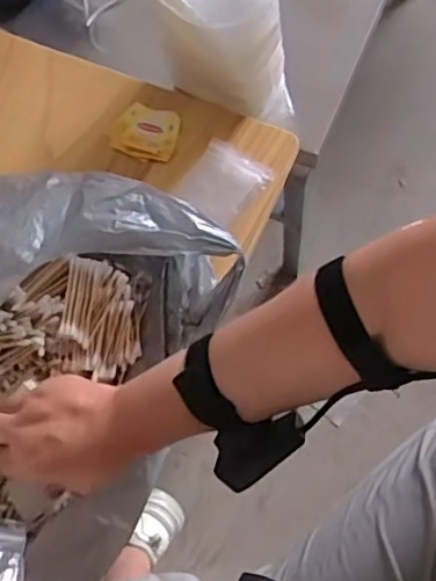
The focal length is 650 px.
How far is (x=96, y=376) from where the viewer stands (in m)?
0.58

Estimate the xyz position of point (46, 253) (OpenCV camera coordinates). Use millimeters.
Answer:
(-137, -30, 544)

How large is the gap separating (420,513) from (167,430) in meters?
0.21

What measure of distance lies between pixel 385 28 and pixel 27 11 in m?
0.84

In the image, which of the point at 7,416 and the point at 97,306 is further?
the point at 97,306

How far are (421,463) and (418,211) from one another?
33.90 inches

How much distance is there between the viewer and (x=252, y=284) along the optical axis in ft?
3.92

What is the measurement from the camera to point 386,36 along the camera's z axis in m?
1.40

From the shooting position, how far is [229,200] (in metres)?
0.68

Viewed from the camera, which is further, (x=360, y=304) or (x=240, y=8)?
(x=240, y=8)

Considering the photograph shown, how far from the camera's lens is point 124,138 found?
72.6 centimetres

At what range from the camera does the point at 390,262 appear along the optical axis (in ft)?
1.24

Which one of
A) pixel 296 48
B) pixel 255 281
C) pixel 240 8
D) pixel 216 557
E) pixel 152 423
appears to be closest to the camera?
pixel 152 423

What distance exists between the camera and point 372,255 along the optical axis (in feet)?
1.26

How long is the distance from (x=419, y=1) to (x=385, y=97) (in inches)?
10.15

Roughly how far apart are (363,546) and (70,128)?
1.773 feet

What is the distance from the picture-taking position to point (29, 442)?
1.677ft

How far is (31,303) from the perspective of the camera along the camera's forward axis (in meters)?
0.58

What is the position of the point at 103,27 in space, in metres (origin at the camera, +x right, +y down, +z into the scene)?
(-0.153, -0.356, 0.897)

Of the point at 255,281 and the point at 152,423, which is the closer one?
the point at 152,423

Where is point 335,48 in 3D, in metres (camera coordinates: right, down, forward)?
(0.150, -0.310, 0.816)

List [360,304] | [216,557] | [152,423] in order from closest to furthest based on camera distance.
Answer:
[360,304]
[152,423]
[216,557]

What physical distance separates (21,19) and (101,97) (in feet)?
0.74
